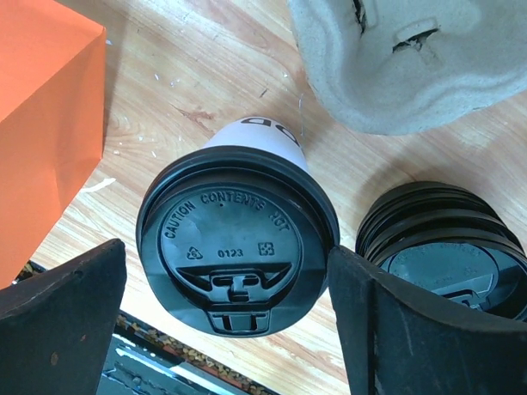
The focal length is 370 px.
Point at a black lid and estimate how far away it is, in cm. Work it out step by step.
Location: (237, 233)
Edges: (140, 213), (325, 268)
Size in the image = √((325 − 140)² + (268 − 213)²) = 193 px
Physical size ≈ 7.6 cm
Depth = focal length × physical size ÷ size in the image = 370 × 7.6 ÷ 193 = 14.6 cm
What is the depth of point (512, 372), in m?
0.050
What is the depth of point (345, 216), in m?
0.270
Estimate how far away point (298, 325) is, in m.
0.328
